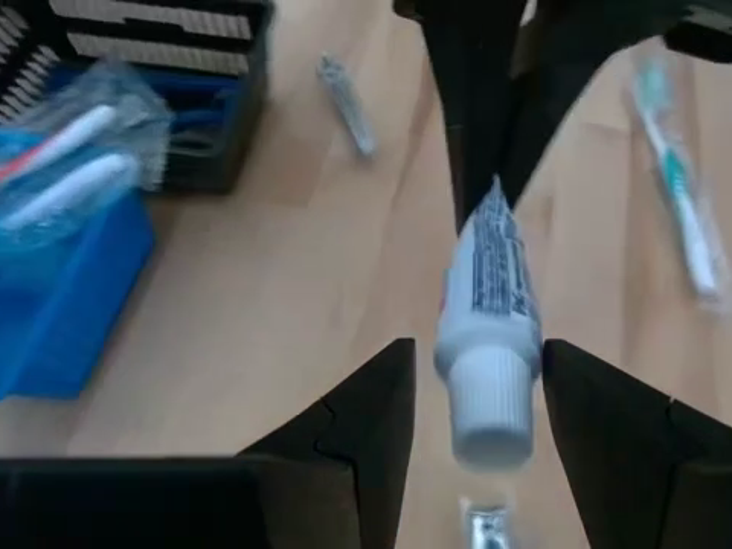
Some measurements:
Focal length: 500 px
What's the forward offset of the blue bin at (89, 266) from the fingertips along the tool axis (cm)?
9.4 cm

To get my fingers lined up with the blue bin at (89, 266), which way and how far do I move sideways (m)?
left by 0.153 m

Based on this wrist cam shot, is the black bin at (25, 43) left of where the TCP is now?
yes

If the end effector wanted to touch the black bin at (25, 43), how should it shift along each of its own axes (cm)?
left by 24.7 cm, up by 8.7 cm, forward by 21.2 cm

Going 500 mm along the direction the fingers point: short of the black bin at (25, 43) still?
no

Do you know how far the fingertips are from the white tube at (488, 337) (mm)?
10 mm

